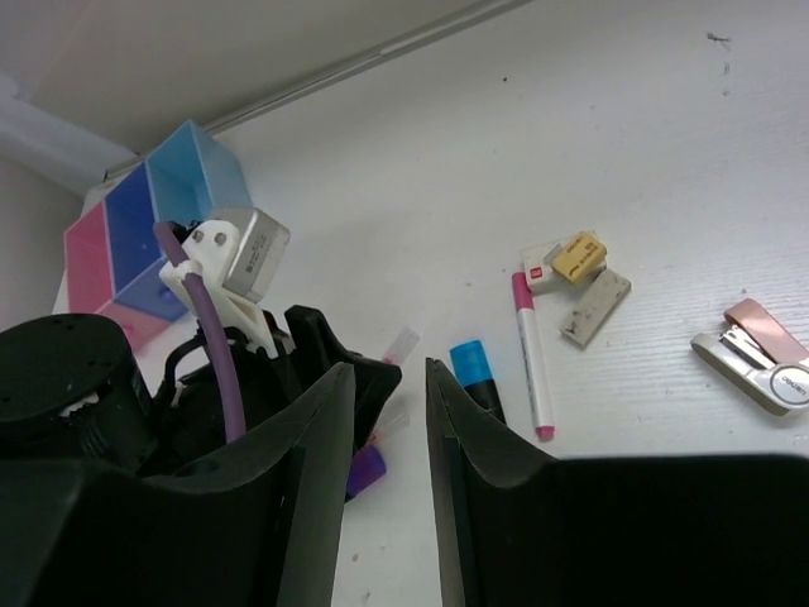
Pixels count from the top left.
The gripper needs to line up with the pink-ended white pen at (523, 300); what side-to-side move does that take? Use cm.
Right 9.2 centimetres.
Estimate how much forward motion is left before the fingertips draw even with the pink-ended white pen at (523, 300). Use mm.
159 millimetres.
